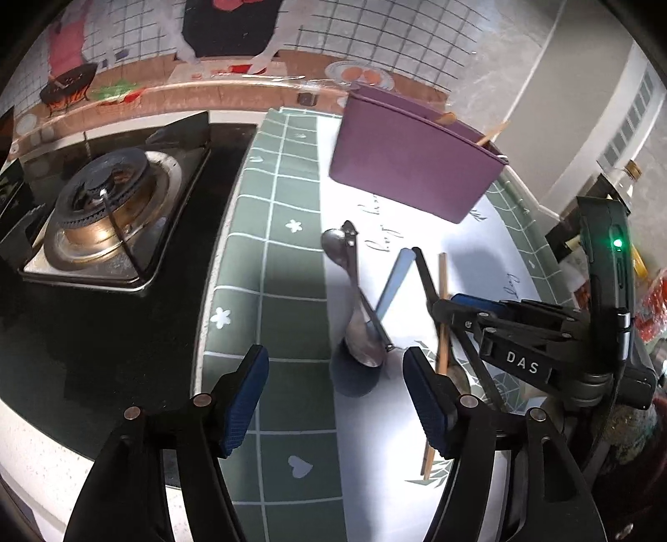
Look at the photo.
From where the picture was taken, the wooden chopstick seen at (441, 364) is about 7.2 inches away.
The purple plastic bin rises 4.1 inches from the counter.
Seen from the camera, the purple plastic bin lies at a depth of 8.9 inches.
